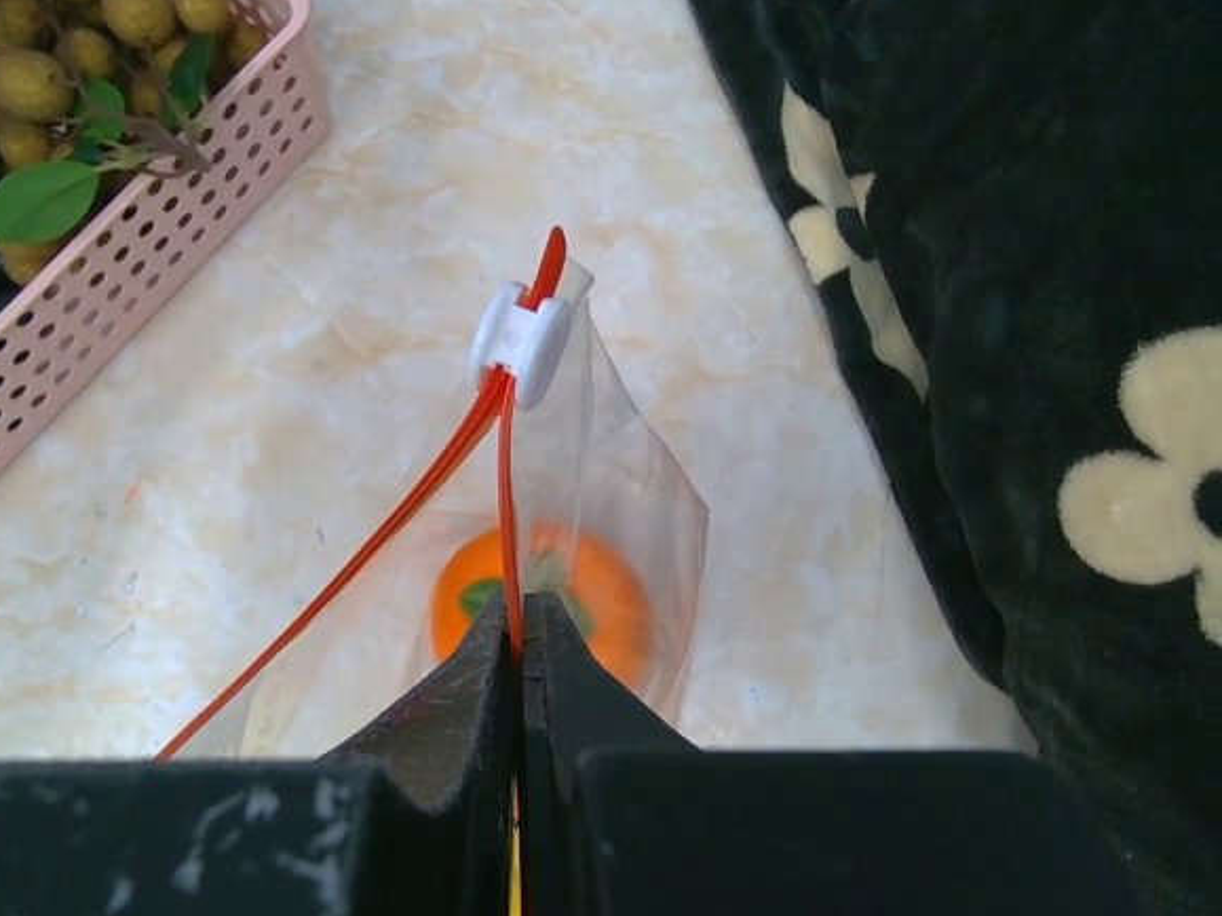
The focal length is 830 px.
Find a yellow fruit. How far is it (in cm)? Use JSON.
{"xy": [127, 13], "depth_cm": 32.4}
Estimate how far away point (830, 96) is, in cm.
39.3
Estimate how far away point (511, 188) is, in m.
0.41
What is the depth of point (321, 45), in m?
0.42
